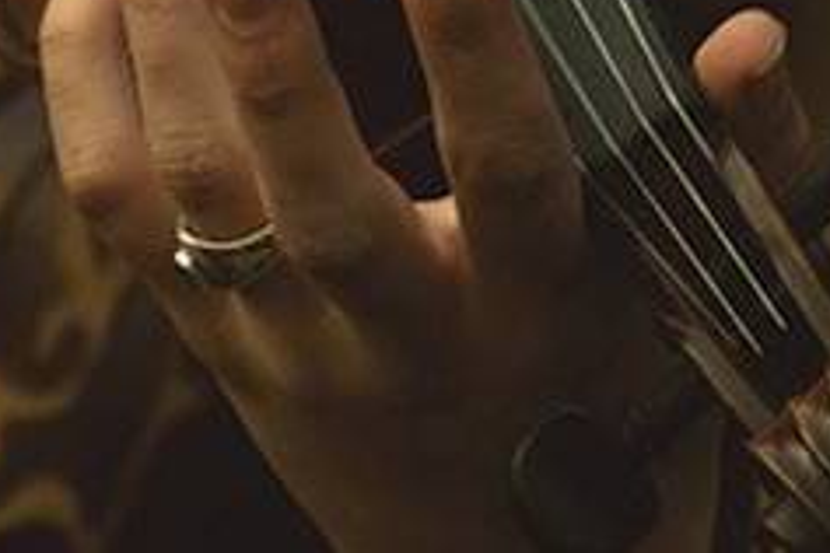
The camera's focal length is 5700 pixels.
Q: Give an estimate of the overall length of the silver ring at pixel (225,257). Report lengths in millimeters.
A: approximately 19 millimeters
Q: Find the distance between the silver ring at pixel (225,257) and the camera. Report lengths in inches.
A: approximately 41.5 inches
